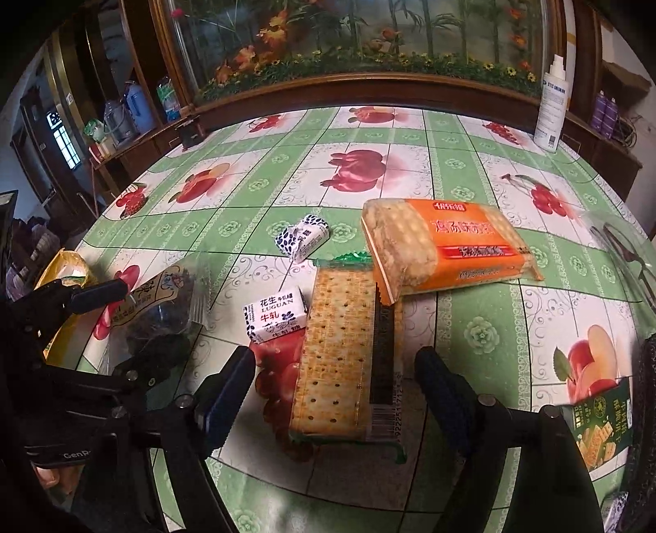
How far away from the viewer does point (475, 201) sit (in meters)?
0.187

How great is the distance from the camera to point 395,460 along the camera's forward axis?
0.301 feet

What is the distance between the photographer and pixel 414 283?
0.113 meters

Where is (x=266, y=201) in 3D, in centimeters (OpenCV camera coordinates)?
(-6.3, -7.6, 22.1)

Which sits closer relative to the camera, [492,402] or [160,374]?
[492,402]

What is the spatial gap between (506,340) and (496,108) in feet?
3.683

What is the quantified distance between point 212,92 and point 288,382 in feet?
4.658

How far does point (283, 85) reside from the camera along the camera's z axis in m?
0.824

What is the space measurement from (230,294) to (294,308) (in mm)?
60

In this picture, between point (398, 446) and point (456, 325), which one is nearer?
point (398, 446)

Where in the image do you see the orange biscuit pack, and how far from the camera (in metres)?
(443, 242), 0.118 metres

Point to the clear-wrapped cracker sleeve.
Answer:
(340,348)

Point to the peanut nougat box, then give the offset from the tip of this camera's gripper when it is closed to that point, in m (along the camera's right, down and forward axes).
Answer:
(274, 314), offset (-0.032, -0.020, -0.002)

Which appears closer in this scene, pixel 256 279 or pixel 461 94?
pixel 256 279

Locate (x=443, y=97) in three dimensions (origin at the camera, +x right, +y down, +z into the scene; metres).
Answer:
(0.440, -0.752, 0.752)

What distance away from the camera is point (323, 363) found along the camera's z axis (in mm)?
106

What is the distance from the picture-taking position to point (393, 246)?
0.387 ft

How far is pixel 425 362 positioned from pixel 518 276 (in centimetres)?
9.5

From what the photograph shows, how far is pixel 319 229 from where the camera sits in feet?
0.544

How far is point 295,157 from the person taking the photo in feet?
0.889
